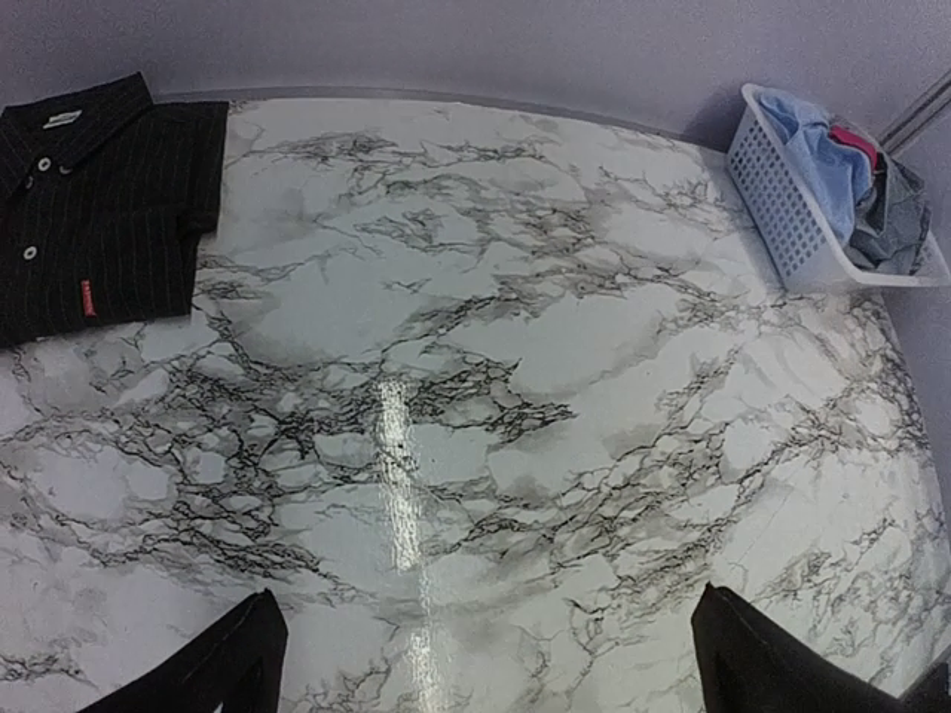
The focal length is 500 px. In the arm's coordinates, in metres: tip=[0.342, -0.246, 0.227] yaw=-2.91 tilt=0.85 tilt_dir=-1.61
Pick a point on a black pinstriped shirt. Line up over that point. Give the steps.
Black pinstriped shirt: at (110, 174)
Going straight down, the gripper lands at: (391, 578)
Gap right in the image ≈ -0.248 m
Gap up in the image ≈ 0.271 m
Image right, in the arm's axes = (cos(yaw), sin(yaw)) = (cos(-2.91), sin(-2.91)) = (-0.973, -0.230)
Image up, in the arm's axes = (-sin(yaw), cos(yaw)) = (0.230, -0.973)
Move = gap right · image right + gap up · image up = -0.248 · (-0.973, -0.230) + 0.271 · (0.230, -0.973) = (0.304, -0.207) m
New position = tip + move = (0.342, -0.246) + (0.304, -0.207) = (0.646, -0.453) m
Length of the move = √(0.304² + (-0.207)²) = 0.368 m
Already lined up (within 0.02 m)? 0.368 ≥ 0.02, so no
